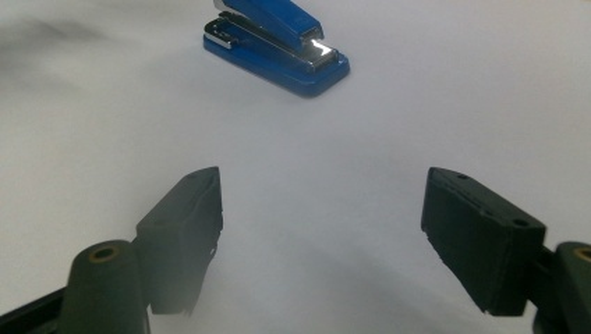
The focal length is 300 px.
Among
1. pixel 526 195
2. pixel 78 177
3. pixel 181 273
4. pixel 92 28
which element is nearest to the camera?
pixel 181 273

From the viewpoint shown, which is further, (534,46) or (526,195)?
(534,46)

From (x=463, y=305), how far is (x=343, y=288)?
0.047 meters

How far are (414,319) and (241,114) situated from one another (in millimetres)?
153

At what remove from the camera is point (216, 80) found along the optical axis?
0.234 metres

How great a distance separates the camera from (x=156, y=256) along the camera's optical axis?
0.213ft

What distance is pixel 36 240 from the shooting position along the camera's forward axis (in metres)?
0.152

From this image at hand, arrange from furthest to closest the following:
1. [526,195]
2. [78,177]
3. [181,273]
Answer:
[78,177]
[526,195]
[181,273]

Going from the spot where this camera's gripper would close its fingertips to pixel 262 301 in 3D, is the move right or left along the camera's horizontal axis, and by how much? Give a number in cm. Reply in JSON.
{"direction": "left", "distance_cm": 2.2}

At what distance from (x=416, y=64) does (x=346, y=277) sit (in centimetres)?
17.5

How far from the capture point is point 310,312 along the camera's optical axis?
121 mm

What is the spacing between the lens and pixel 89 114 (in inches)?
8.58

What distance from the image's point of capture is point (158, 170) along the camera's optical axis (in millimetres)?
177

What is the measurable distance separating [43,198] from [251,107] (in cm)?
13.2

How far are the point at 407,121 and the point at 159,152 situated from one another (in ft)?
0.511

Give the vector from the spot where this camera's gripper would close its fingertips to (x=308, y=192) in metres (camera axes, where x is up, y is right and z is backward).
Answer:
(-0.007, -0.002, -0.047)

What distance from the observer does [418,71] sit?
0.734 feet

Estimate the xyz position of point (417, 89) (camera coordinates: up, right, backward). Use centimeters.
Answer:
(5.3, 8.5, -20.9)

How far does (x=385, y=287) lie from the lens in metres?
0.126

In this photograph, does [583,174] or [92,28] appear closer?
[583,174]

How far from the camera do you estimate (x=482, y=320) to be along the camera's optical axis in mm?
115

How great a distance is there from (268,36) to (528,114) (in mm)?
181

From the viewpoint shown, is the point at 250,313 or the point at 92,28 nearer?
the point at 250,313

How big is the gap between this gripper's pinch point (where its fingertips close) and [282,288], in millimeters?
50

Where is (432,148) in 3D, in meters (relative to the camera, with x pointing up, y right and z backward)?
(0.011, 0.079, -0.174)

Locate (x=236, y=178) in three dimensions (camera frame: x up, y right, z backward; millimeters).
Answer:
(-7, -33, -169)

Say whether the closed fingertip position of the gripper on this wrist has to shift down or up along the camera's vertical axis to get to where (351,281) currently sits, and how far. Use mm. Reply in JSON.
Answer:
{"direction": "down", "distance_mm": 42}
